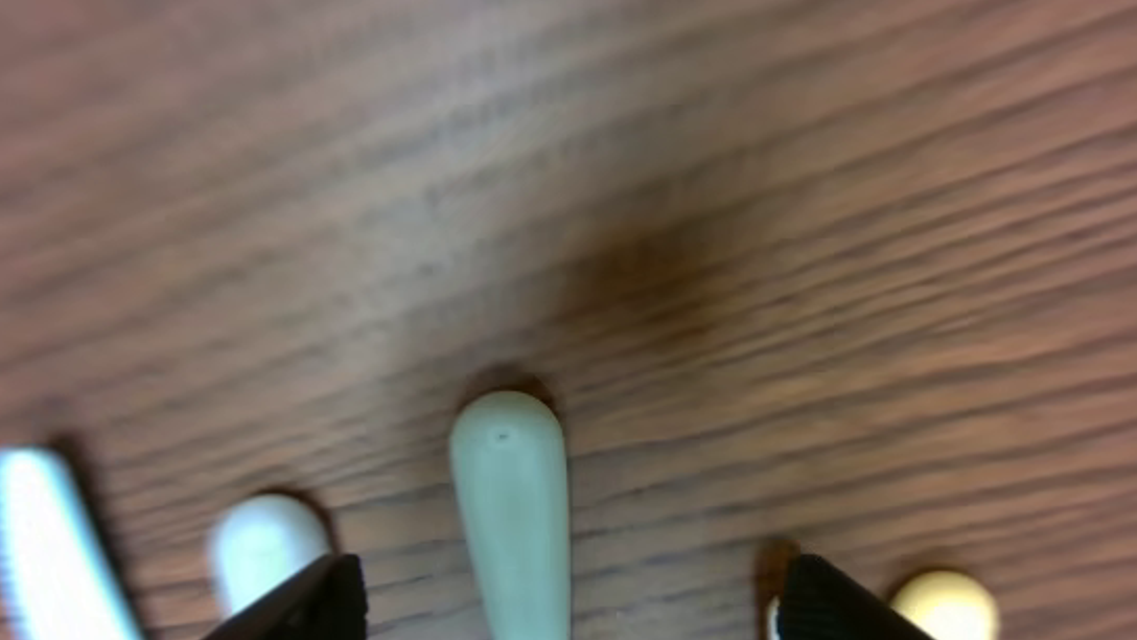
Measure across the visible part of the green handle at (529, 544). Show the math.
Real size ≈ 2.1 cm
Edges: (469, 546), (569, 543)
Size in pixels = sqrt((569 - 469)^2 + (546 - 543)^2) = 100 px
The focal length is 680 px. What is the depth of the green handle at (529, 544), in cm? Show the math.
Distance from the camera = focal length * real size / size in pixels = 680 * 2.1 / 100 = 14.3 cm
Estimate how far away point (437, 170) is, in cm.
12.6
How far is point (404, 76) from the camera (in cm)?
12.3
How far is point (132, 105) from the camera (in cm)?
12.2
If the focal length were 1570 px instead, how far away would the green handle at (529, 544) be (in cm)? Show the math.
Distance from the camera = focal length * real size / size in pixels = 1570 * 2.1 / 100 = 33.0 cm
